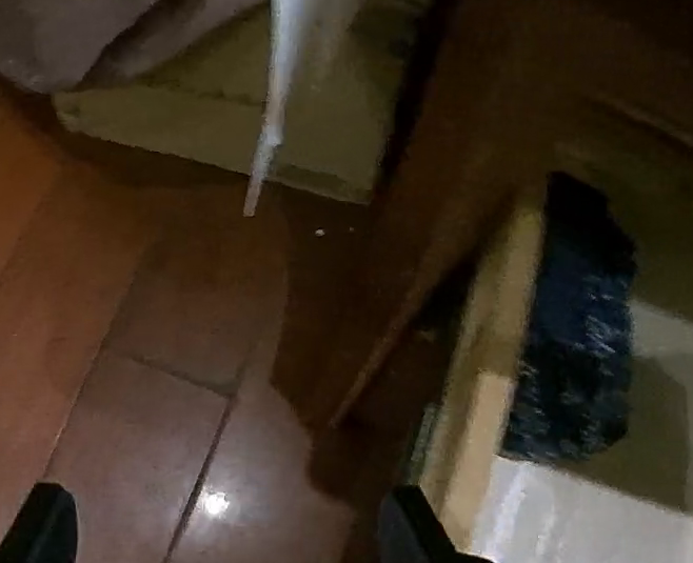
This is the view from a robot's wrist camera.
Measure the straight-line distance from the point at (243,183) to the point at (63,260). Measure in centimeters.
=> 17.1 cm
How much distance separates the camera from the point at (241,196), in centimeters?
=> 55.6 cm
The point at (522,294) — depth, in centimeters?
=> 19.6 cm
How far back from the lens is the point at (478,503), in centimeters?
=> 17.1 cm
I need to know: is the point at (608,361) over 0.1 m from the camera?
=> Yes
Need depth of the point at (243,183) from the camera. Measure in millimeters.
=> 561 mm
